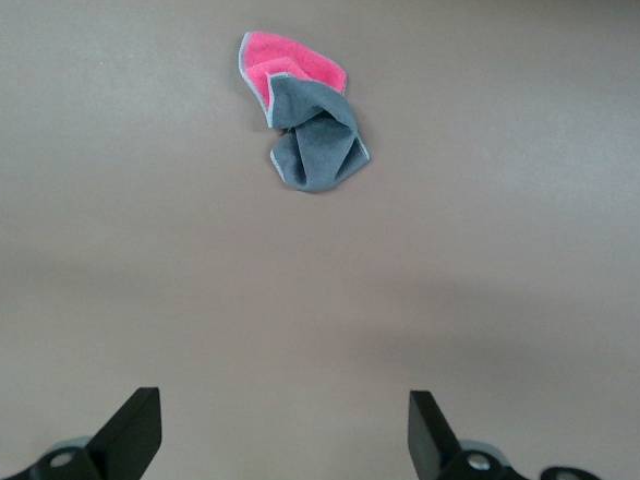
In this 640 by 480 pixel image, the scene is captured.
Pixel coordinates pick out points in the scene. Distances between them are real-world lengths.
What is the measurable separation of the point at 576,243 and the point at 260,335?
0.451 meters

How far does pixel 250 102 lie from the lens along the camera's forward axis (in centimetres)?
53.9

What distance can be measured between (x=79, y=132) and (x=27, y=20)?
0.144 metres

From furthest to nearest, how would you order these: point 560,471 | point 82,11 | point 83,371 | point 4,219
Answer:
point 83,371
point 4,219
point 82,11
point 560,471

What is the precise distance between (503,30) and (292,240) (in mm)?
373

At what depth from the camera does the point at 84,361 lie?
600 mm

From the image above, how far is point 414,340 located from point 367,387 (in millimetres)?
97

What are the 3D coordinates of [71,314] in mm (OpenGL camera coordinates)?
(-351, -105, -587)

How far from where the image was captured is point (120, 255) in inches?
22.52

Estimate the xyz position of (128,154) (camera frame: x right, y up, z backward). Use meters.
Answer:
(-0.251, 0.112, -0.548)

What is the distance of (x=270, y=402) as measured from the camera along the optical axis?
0.611m

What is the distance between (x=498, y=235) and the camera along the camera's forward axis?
56.8cm

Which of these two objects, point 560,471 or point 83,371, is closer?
point 560,471

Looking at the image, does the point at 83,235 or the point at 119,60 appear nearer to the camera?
the point at 119,60

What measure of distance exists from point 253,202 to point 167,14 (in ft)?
0.831

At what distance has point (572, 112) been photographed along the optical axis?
0.540 metres

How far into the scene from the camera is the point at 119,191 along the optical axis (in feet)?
1.826

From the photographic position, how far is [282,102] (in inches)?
19.22

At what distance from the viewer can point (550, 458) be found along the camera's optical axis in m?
0.629

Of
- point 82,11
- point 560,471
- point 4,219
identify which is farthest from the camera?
point 4,219

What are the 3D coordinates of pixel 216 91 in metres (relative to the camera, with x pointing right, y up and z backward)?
(-0.132, 0.189, -0.536)

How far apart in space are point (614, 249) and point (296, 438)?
1.712 feet

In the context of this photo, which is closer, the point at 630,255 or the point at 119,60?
the point at 119,60
